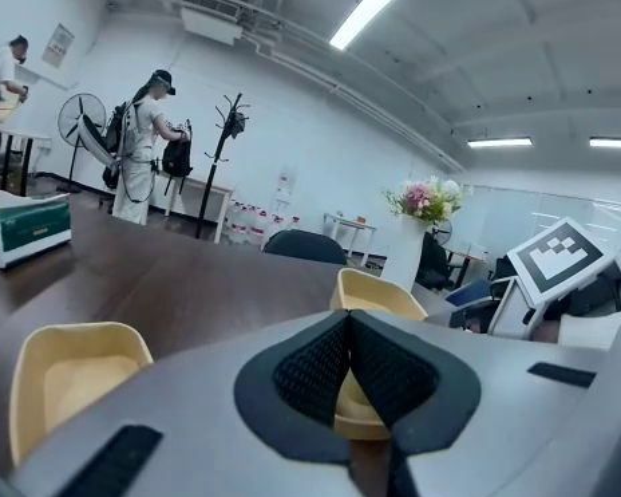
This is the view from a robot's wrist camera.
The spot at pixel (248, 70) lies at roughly 2.40 m from the camera.
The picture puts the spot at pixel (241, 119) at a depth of 1.73 m.
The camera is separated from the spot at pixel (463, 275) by 3.29 m.
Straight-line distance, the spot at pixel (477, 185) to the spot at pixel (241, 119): 4.87 m.
